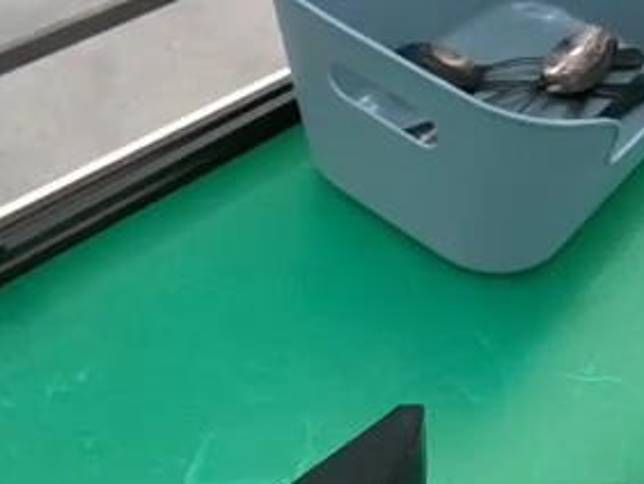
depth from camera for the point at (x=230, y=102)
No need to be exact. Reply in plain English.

Roughly 44 cm from the viewpoint.

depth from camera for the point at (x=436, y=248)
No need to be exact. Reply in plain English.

Roughly 37 cm from the viewpoint.

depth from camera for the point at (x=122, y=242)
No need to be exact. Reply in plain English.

Roughly 39 cm from the viewpoint.

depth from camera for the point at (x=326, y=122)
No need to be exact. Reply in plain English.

Roughly 36 cm from the viewpoint.

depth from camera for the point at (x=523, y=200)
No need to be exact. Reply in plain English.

Roughly 31 cm from the viewpoint.

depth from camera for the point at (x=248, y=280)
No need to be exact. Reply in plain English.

Roughly 37 cm from the viewpoint.

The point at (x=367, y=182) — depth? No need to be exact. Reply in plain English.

Somewhere near 37 cm.

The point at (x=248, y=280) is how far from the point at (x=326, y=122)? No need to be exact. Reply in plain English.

Around 8 cm.

